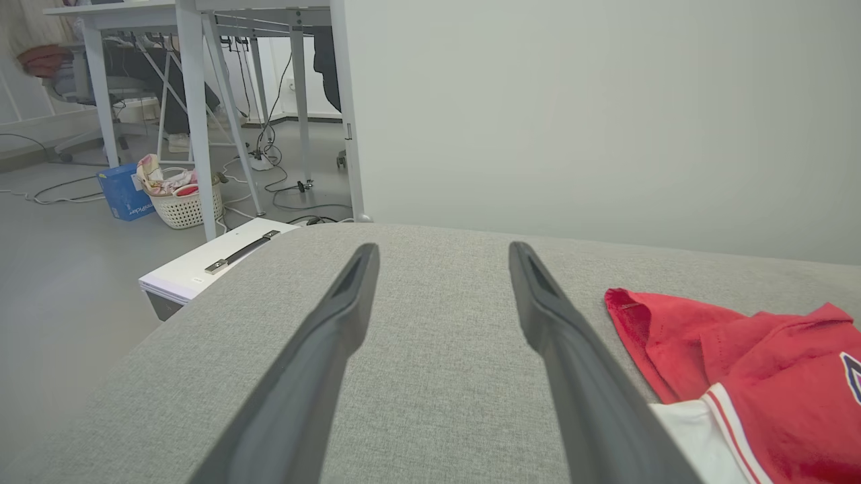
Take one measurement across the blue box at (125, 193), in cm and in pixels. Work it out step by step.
True span ~ 21.0 cm
Edges: (115, 167), (136, 218)
Span in the image = sqrt((136 - 115)**2 + (218 - 167)**2) = 55 px
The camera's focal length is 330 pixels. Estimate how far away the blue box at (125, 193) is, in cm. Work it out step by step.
Depth = focal length * true span / span in the image = 330 * 21.0 / 55 = 126.0 cm
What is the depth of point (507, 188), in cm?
67.1
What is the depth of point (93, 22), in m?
1.108
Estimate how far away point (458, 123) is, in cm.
63.4
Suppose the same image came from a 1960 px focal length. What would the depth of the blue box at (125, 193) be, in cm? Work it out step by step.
Depth = focal length * true span / span in the image = 1960 * 21.0 / 55 = 748.4 cm
